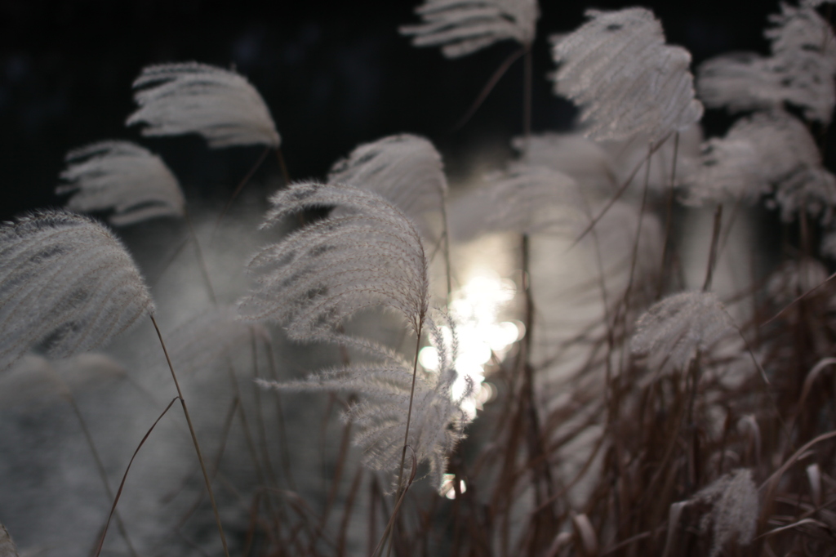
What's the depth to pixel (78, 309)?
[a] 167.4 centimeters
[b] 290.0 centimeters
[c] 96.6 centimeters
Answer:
[c] 96.6 centimeters
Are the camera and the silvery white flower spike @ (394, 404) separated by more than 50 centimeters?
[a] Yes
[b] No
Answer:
[a] Yes
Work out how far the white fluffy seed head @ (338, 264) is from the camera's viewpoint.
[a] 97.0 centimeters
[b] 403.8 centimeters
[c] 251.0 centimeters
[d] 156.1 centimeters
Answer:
[a] 97.0 centimeters
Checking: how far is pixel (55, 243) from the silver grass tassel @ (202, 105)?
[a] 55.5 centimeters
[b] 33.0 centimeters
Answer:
[a] 55.5 centimeters
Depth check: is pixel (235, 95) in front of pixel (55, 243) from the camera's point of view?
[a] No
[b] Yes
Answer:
[a] No
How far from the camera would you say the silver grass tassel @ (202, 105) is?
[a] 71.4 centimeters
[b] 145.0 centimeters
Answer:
[b] 145.0 centimeters
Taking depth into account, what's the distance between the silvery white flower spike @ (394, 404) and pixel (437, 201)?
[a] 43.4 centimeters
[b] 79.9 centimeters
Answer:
[a] 43.4 centimeters
